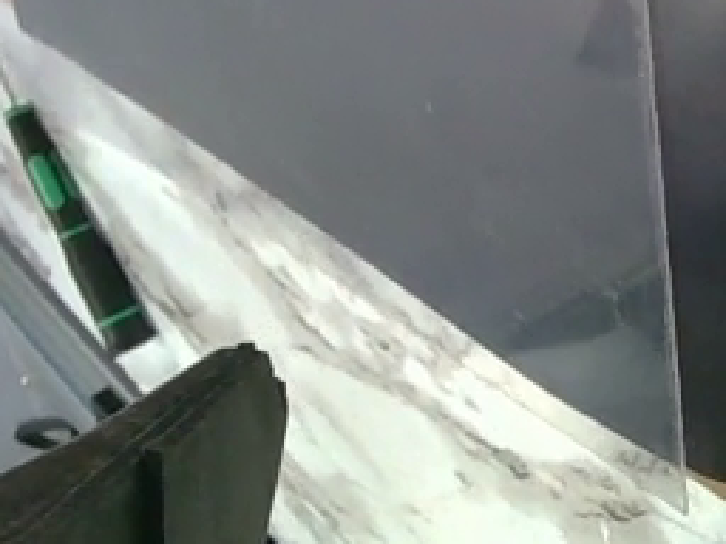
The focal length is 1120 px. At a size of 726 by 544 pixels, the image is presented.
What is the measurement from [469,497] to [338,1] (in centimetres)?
12.2

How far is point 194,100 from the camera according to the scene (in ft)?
0.930

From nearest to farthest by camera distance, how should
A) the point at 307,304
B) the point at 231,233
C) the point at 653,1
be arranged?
the point at 653,1
the point at 307,304
the point at 231,233

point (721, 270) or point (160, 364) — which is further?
point (160, 364)

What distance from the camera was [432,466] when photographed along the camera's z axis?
270 mm

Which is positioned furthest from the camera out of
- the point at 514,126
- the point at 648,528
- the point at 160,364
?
the point at 160,364

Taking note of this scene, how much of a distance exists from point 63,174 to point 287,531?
15.3 centimetres

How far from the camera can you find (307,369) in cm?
31.3

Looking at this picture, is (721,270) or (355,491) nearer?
(721,270)

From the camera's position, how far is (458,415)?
0.243m

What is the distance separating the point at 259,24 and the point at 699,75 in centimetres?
11.8

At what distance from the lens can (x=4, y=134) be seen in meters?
0.502

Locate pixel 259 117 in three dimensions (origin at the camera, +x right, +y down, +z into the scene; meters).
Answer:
(-0.022, -0.034, 0.253)

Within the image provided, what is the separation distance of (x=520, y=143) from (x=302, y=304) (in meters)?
0.130

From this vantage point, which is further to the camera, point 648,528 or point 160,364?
point 160,364

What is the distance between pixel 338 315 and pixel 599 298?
0.109 m

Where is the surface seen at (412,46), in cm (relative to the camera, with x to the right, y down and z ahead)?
(0.8, -3.7, 18.3)

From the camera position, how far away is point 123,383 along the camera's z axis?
54.1 centimetres

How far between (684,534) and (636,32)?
9.5cm

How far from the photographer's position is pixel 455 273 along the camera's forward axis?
21.1cm

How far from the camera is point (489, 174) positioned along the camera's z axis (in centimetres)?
18.2

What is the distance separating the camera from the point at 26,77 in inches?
16.55

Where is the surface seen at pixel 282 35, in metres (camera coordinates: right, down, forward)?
(-0.015, -0.046, 0.222)
